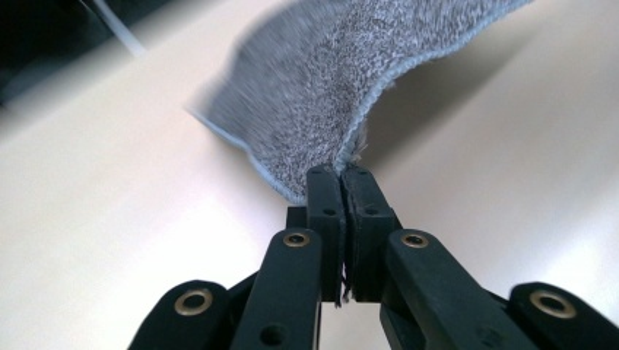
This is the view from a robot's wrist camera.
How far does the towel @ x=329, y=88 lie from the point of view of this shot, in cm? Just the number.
19.3
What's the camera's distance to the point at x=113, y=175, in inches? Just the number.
11.8
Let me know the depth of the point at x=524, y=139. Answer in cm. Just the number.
25.2
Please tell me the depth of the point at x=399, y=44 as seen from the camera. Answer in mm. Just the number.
152
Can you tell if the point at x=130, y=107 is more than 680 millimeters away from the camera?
no
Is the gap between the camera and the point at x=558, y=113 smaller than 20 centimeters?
no
